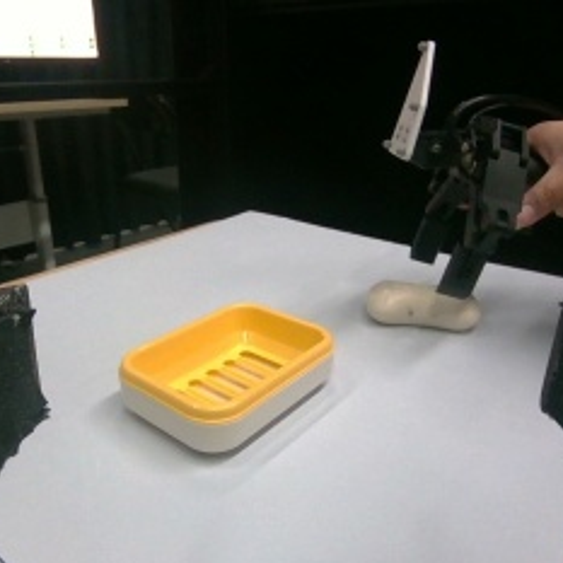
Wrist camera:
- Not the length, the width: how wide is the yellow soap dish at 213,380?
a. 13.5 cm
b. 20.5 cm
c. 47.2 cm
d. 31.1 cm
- a
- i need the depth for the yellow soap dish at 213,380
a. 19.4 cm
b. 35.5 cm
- b
